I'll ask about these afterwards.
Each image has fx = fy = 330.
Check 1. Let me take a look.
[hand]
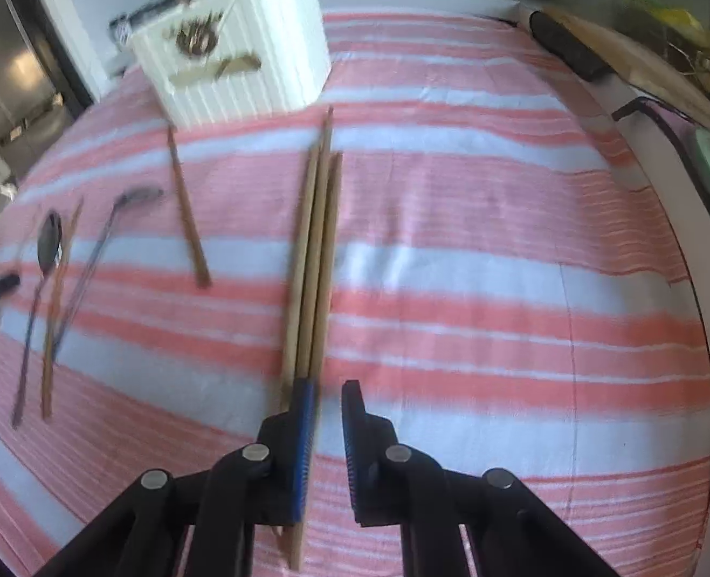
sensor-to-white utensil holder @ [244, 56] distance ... 210 millimetres
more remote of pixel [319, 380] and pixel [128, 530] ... pixel [319, 380]
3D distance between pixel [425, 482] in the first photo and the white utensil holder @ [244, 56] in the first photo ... 292 millimetres
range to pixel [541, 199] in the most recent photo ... 181 millimetres
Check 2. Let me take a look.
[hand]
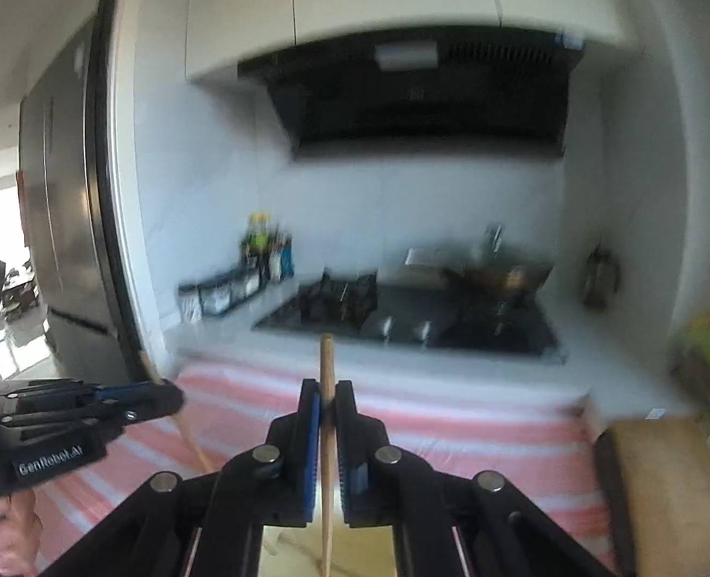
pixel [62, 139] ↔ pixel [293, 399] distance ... 1063 millimetres
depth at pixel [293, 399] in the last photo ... 613 millimetres
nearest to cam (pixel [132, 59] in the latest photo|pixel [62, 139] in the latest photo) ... pixel [132, 59] in the latest photo
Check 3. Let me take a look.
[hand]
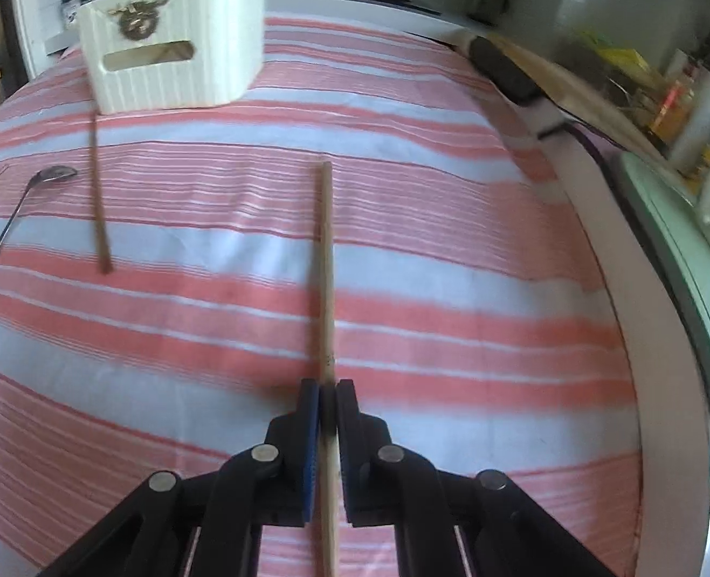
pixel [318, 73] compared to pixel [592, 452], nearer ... pixel [592, 452]
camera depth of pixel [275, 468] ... 66 millimetres
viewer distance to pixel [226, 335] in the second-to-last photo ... 779 millimetres
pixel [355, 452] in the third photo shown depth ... 73 millimetres
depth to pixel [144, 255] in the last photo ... 146 millimetres
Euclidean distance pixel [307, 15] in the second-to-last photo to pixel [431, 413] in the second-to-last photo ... 943 millimetres
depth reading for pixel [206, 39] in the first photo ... 191 millimetres
